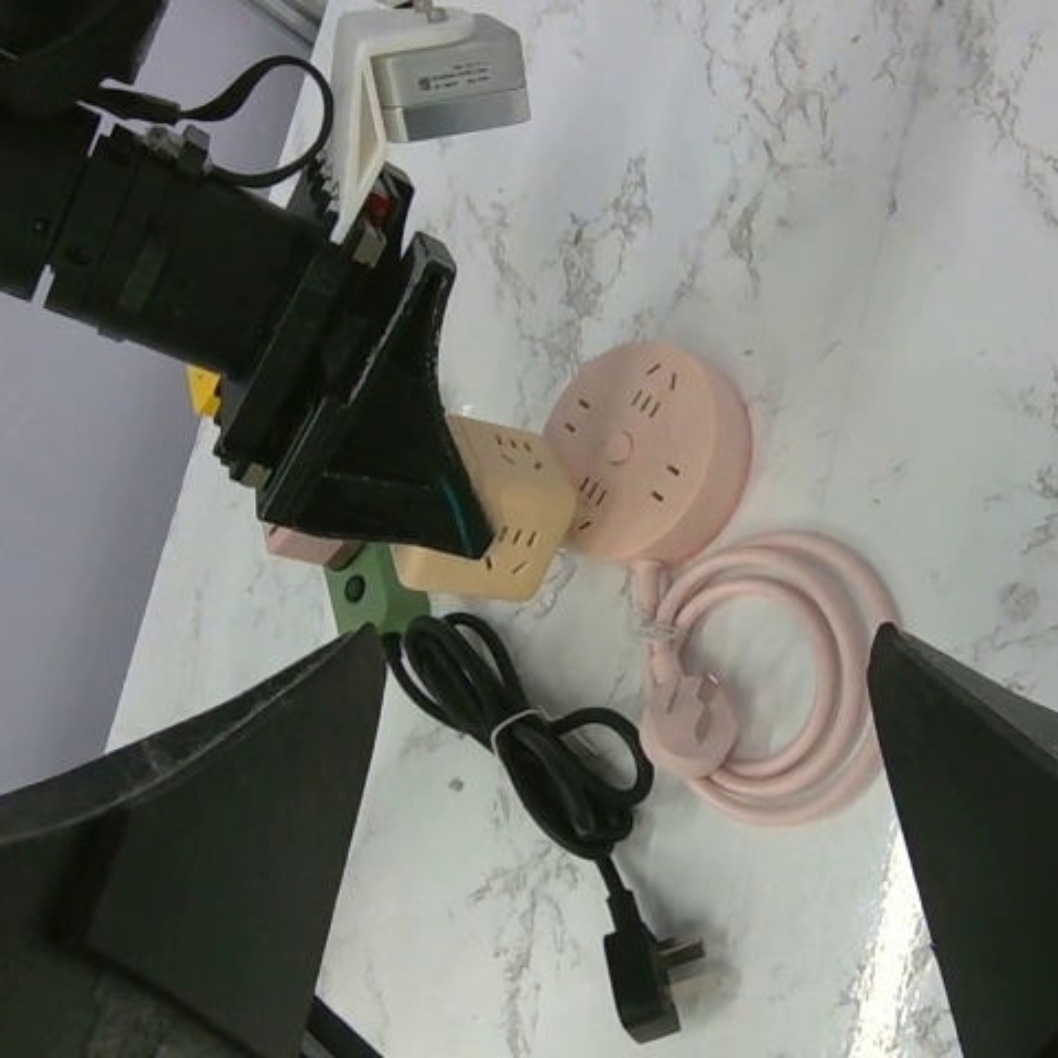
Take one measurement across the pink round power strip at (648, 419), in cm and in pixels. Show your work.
True size ≈ 9.7 cm
Edge pixels: (648, 342), (648, 558)
Apparent size = 558 − 342 = 216 px
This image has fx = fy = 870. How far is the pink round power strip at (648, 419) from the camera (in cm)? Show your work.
Distance = focal length × true size / apparent size = 870 × 9.7 / 216 = 39.1 cm
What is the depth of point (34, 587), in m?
0.691
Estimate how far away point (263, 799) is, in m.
0.101
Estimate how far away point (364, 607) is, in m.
0.470
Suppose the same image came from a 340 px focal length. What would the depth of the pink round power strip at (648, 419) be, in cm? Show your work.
Distance = focal length × true size / apparent size = 340 × 9.7 / 216 = 15.3 cm
